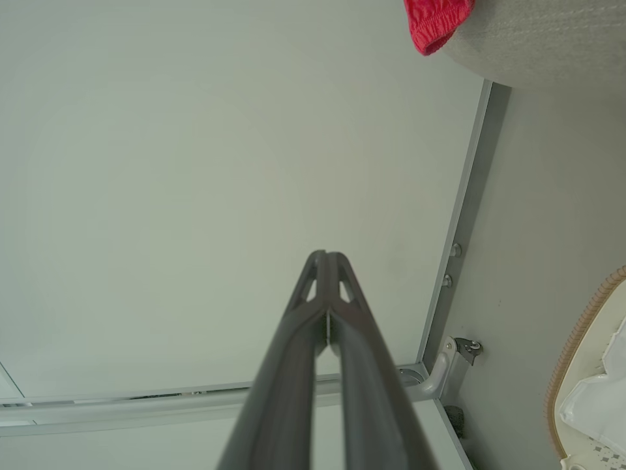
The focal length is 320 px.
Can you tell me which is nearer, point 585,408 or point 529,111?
point 585,408

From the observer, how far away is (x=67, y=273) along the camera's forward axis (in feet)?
2.20

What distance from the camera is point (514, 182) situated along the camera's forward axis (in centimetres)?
61.5

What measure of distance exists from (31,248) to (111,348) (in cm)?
30.1

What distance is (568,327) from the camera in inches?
20.05

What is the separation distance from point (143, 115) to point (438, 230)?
2.132 feet

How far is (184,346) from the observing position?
80.8 cm

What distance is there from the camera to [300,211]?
2.277 ft

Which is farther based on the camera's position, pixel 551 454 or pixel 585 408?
pixel 551 454

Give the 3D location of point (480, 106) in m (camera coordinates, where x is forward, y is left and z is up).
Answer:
(0.609, -0.324, 0.250)

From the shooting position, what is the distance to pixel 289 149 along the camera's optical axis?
63.2cm

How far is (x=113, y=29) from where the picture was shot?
1.650 ft

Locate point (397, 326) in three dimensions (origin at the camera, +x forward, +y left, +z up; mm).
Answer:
(871, -230, -251)

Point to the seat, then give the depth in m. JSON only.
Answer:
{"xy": [591, 40], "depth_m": 0.164}

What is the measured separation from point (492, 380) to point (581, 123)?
0.56 meters

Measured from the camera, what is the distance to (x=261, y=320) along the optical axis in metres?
0.82

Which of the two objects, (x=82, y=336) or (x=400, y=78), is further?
(x=82, y=336)

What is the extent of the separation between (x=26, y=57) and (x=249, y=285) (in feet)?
1.91
